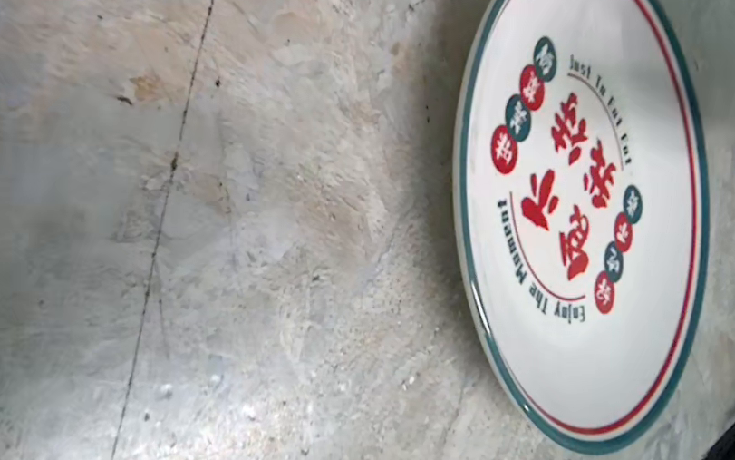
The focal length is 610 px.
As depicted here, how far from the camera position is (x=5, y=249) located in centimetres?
13.6

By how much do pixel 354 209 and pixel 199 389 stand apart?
70mm

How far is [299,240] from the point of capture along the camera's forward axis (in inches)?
7.39

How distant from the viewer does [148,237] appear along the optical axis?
157 mm

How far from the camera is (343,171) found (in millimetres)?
199

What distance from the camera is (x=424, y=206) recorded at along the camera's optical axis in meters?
0.224

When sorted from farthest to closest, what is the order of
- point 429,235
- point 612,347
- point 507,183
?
point 612,347 > point 507,183 > point 429,235

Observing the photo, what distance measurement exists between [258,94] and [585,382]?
19.0 cm

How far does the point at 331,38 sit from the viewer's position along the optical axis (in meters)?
0.194

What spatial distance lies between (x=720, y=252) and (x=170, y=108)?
0.370 m

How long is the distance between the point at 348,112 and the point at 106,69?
0.078 metres

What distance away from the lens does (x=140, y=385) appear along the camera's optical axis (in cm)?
15.8

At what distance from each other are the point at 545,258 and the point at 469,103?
8.5 cm

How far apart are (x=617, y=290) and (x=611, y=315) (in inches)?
0.53

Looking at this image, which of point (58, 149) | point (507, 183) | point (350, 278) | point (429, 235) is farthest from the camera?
point (507, 183)

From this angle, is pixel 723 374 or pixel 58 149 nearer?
pixel 58 149

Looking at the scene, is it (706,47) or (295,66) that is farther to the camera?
(706,47)

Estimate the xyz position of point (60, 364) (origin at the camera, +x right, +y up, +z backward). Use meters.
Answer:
(-0.072, -0.028, -0.145)

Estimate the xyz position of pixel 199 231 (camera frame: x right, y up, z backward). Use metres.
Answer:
(-0.046, 0.000, -0.166)

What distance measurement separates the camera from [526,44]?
25.5 centimetres

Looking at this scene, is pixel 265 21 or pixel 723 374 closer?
pixel 265 21

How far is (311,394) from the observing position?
193 mm

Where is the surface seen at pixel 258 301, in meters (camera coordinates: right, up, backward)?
(-0.032, -0.018, -0.180)
